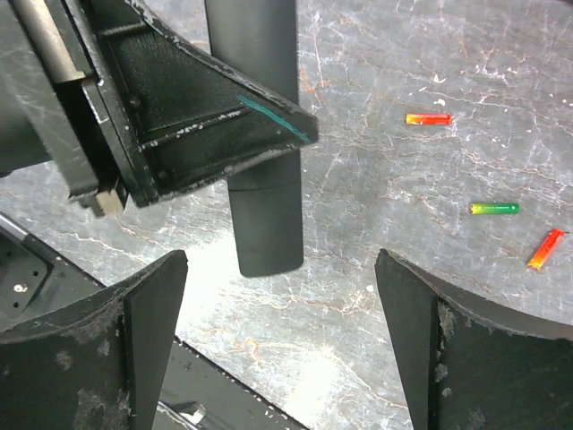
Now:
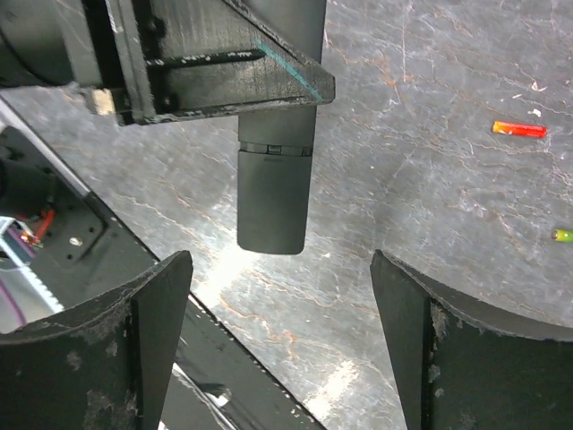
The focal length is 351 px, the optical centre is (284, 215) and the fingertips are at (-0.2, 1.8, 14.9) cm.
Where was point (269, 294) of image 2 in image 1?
[227, 306]
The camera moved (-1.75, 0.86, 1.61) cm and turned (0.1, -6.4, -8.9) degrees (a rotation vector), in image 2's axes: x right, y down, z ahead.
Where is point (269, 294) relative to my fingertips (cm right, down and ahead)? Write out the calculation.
Same point in image 1: (227, 306)
Lens distortion: small
Without the rotation = (227, 306) rotated by (-0.1, 6.4, 8.9) degrees = (253, 299)
Disparity in x = 253 − 269 = -16 px
Pixels from centre = 253 − 284 = -31 px
Depth = (focal length × move right − pixels from centre × move ahead) / disparity = (351 × (-1.75) − (-31) × 1.61) / (-16) = (-614.25 − (-49.91)) / (-16) = -564.34 / (-16) = 35.3 cm
Right of the camera = (x − centre x) × depth / focal length = (269 − 284) × 35.3 / 351 = -1.5 cm
Down from the camera = (y − centre y) × depth / focal length = (294 − 215) × 35.3 / 351 = 7.9 cm
Offset = (right, down, depth) − fingertips = (-1.5, 7.9, 35.3) − (-0.2, 1.8, 14.9) = (-1.3, 6.1, 20.4) cm
If I closed now, would that point be between the fingertips? no
